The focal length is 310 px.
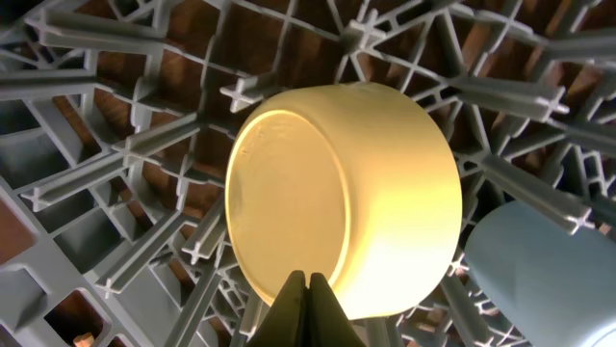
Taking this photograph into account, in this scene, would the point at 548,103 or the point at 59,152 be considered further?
the point at 59,152

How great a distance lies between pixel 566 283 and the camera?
5.97 inches

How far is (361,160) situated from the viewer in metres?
0.11

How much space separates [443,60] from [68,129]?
0.25 metres

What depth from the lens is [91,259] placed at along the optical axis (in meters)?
0.22

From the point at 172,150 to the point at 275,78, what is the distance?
9.0 centimetres

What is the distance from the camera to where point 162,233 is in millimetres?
205

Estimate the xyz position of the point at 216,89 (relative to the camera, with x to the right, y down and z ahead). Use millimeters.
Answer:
(-57, -54, 201)

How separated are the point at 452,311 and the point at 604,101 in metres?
0.16

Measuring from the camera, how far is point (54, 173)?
21.8cm

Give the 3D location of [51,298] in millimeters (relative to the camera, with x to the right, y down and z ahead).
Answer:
(-159, 79, 194)

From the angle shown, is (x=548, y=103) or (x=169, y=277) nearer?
(x=548, y=103)

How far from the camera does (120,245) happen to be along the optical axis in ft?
0.75

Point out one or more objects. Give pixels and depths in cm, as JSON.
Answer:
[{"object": "light-blue cup", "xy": [539, 275], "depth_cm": 16.2}, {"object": "bowl", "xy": [366, 183], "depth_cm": 11.0}]

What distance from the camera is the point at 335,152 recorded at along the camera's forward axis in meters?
0.11

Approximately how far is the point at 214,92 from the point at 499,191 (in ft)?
0.65

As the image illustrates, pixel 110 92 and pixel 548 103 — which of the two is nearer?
pixel 548 103

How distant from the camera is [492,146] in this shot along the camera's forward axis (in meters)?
0.20
